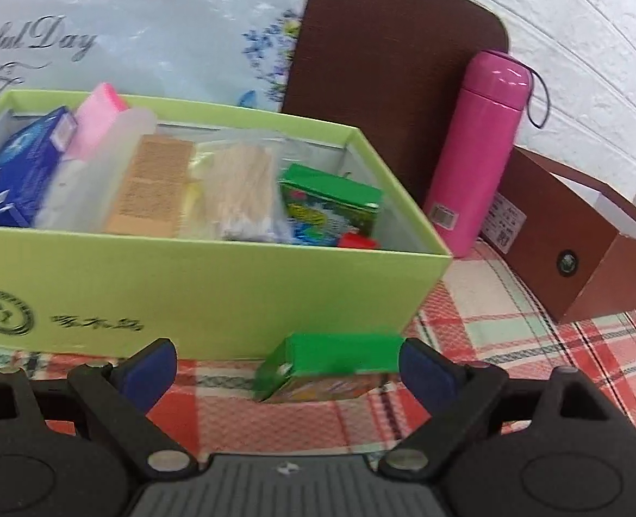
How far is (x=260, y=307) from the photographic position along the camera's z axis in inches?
7.48

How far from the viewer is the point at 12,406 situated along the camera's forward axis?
7.1cm

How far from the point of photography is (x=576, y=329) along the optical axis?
347 millimetres

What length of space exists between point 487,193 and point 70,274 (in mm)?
338

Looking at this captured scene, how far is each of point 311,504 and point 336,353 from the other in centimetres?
12.5

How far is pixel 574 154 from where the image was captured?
1.547 feet

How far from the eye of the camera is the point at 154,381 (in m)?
0.112

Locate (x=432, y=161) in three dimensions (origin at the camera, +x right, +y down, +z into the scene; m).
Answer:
(0.117, -0.096, 0.388)

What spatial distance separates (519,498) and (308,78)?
31.5cm

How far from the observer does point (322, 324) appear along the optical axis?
21.3 cm

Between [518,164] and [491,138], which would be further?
[518,164]

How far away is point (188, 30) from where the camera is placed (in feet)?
0.826

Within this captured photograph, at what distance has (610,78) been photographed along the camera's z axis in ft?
1.328

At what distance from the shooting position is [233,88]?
0.952 ft

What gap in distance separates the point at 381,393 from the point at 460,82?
286mm

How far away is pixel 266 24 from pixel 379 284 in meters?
0.211

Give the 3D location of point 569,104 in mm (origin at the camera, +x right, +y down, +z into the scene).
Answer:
(327, -191, 416)

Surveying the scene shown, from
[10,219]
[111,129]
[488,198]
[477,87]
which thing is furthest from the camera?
[488,198]

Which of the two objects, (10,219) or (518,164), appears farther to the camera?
(518,164)

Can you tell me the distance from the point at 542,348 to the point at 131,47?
41.3 centimetres

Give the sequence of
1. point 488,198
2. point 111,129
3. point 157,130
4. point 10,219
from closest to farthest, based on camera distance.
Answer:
point 10,219
point 111,129
point 157,130
point 488,198

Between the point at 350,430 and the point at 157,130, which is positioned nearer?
the point at 350,430

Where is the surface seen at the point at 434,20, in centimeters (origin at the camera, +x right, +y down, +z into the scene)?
(10.5, -20.4, 29.6)
